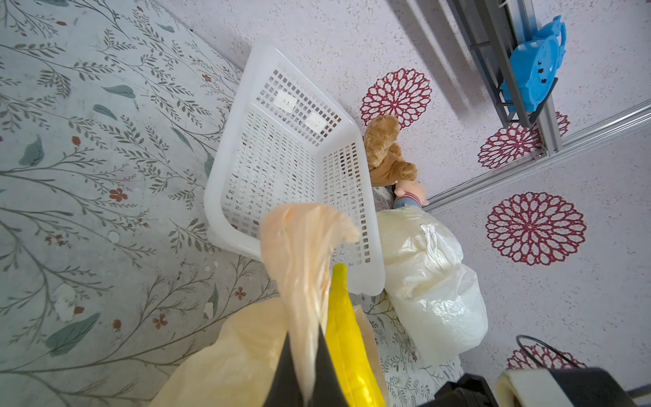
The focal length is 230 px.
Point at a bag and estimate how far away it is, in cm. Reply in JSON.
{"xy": [430, 286], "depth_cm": 41.0}
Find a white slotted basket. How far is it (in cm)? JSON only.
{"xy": [290, 154], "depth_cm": 45.2}
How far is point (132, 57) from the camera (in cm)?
30.7
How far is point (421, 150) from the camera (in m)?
0.69
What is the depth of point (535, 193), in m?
0.69
